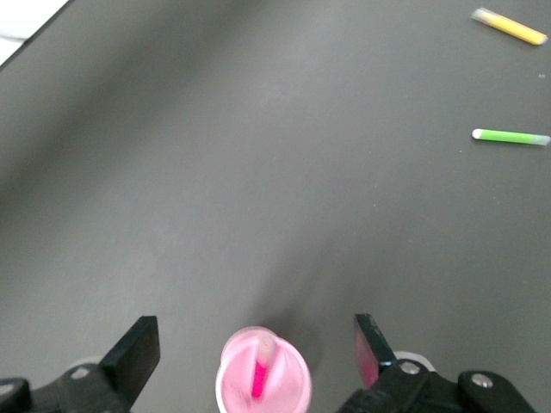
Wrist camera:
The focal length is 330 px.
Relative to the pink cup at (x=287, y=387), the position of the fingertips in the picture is higher.
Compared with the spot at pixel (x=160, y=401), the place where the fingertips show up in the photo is higher.
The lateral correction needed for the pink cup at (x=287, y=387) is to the right.
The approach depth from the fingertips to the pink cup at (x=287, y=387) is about 17.7 centimetres.
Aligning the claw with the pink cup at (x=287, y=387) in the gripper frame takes 2.0 centimetres to the right and 14.2 centimetres down.
